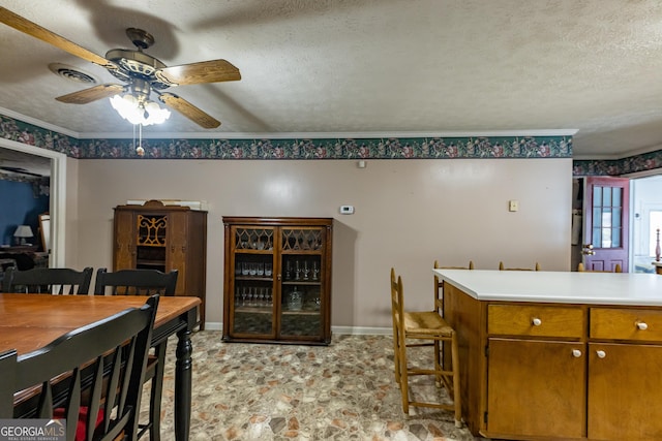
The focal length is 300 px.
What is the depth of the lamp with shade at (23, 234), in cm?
433.6
